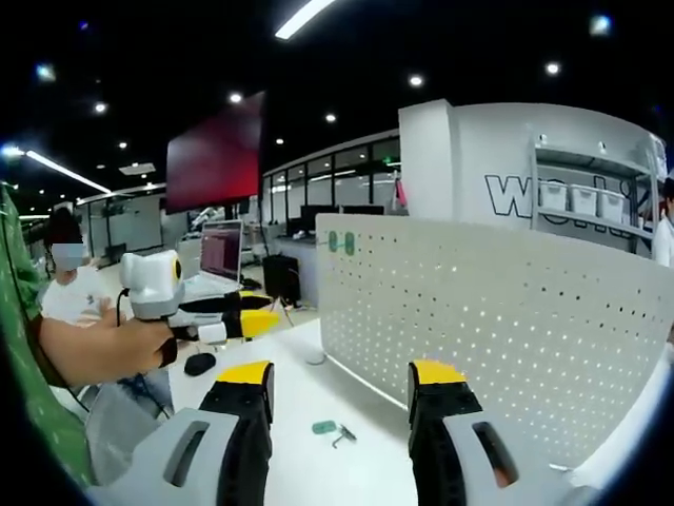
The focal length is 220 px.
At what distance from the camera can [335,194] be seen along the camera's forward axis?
184.14 inches

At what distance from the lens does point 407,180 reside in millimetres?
2593

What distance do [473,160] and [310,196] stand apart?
383.1cm

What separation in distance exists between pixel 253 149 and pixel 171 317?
1.741 feet

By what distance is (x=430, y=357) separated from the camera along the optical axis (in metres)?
0.319

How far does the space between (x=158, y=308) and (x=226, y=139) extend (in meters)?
0.617

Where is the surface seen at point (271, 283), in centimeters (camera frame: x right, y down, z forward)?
(-91.5, 28.9, 282.2)

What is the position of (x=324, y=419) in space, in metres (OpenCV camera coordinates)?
(-0.031, 0.308, 0.355)

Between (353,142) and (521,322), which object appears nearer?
(521,322)

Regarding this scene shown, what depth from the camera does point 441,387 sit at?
2.88 inches

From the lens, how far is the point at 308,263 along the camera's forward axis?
256.1 centimetres

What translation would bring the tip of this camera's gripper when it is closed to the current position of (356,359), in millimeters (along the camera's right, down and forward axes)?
(24, 168, 340)

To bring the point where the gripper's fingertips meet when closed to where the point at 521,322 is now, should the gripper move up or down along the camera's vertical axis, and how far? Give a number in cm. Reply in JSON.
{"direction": "down", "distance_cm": 2.1}

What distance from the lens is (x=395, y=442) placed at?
0.290m

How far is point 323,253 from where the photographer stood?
0.490 metres

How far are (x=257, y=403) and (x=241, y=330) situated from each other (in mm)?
167

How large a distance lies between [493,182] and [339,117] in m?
2.705

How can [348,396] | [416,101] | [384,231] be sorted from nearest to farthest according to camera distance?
1. [384,231]
2. [348,396]
3. [416,101]

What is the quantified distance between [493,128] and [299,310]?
10.511 feet

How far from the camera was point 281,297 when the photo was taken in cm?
270.4

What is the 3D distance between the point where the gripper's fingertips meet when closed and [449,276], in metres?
0.207

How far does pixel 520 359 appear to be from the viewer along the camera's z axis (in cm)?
20.0

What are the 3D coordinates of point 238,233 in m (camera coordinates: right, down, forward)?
(-0.369, -0.099, 0.741)

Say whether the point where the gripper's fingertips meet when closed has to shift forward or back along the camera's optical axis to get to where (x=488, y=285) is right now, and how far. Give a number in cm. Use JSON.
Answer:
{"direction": "forward", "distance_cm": 10.8}

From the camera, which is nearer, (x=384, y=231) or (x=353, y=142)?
(x=384, y=231)

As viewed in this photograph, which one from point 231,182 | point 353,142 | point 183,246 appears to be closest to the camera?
point 231,182

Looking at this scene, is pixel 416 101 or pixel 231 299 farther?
pixel 416 101
